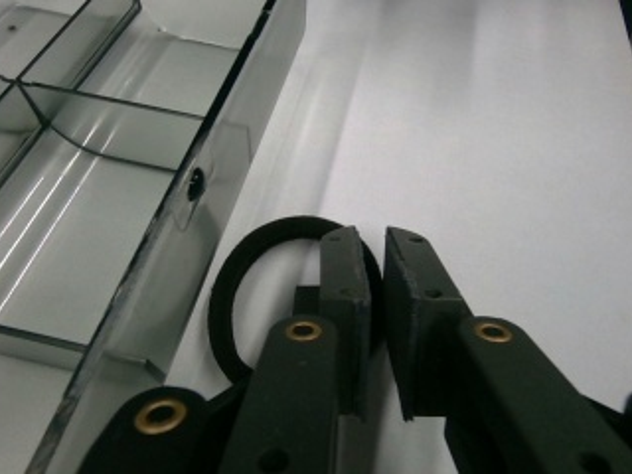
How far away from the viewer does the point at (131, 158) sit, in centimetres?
13.1 centimetres.
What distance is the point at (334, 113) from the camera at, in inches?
5.8 inches.
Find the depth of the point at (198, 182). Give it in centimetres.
8.2 centimetres.
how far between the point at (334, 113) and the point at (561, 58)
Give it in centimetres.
10.0 centimetres.
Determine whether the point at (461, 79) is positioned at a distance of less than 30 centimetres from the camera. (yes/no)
Yes.
